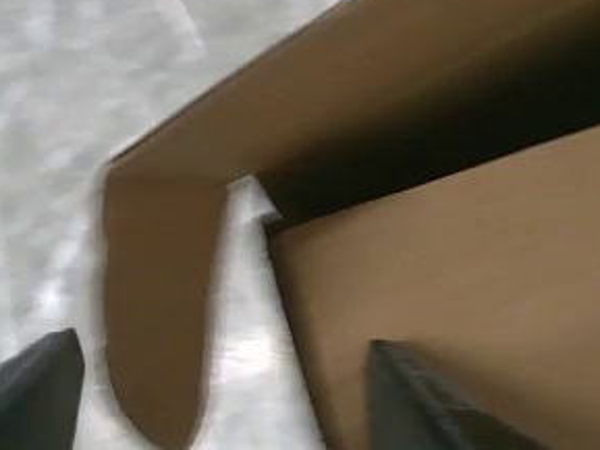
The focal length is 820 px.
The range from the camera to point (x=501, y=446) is 93 mm.
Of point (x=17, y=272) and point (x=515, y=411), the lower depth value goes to point (x=515, y=411).
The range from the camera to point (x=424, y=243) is 152 mm.
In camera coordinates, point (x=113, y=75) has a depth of 388 mm.
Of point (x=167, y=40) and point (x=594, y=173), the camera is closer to point (x=594, y=173).
